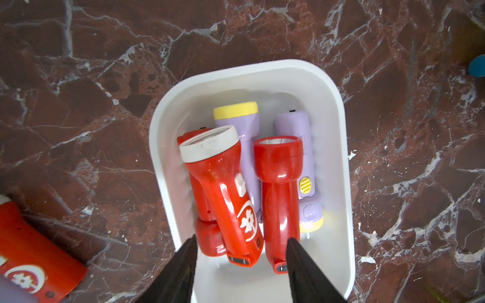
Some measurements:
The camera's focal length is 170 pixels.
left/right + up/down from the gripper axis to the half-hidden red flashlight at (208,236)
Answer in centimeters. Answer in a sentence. The sideways and vertical offset from the gripper's axis to the half-hidden red flashlight at (208,236) is 3.3 centimetres left and 6.2 centimetres down.
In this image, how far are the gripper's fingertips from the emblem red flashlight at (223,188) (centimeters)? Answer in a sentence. The gap is 4.7 centimetres.
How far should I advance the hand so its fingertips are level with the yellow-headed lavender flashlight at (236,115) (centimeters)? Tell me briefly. 8.9 centimetres ahead.
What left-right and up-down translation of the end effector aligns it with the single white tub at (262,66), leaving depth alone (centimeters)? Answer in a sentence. Go 1.7 centimetres right and 8.3 centimetres up.
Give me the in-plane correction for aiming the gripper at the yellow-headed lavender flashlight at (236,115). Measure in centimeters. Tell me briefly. 0.4 centimetres left and 4.5 centimetres up in the gripper's frame.
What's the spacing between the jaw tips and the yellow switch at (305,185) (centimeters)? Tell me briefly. 10.8 centimetres.
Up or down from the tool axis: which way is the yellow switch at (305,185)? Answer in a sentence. In the gripper's frame, the vertical direction toward the yellow switch at (305,185) is down.
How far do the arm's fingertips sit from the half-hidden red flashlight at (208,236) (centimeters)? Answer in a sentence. The half-hidden red flashlight at (208,236) is 8.9 centimetres away.
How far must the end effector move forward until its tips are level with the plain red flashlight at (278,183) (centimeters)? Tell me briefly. About 5.7 centimetres.
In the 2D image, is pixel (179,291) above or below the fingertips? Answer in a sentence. Pixel (179,291) appears below the fingertips in the 2D image.
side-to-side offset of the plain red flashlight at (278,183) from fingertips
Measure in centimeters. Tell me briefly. Estimate: 3.2 centimetres right.
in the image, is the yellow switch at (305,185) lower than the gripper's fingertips No.
